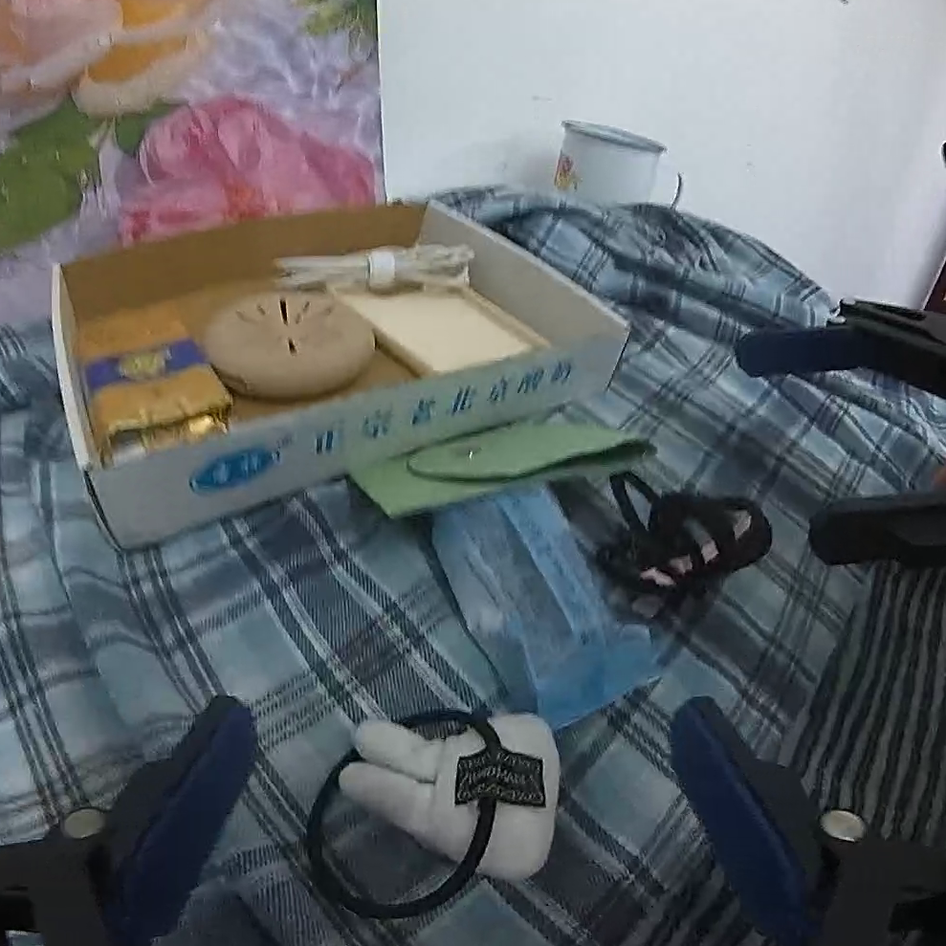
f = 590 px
If the arm was aimed at the blue plastic packet at (519, 575) but stopped at the rose poster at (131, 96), on which side of its target did it miss, right or left?
A. right
B. left
Answer:
B. left
Scanning the picture right to left like Arabic text, which would you reach first, the rose poster or the round beige disc?
A. the round beige disc
B. the rose poster
Answer:
A. the round beige disc
Suppose a toy car drives from the round beige disc straight to the photo's left side. Does it have to cross the middle of the photo?
A. yes
B. no
Answer:
B. no
If this photo were turned upside down, which would then appear lower in it: the round beige disc or the rose poster?
A. the round beige disc
B. the rose poster
Answer:
B. the rose poster
